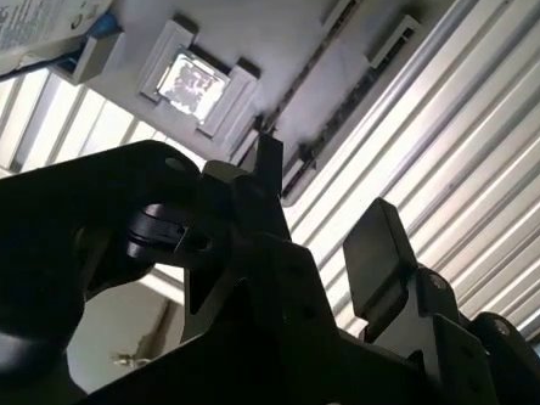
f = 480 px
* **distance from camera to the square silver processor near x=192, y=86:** 0.304 m
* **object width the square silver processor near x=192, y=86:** 0.036 m
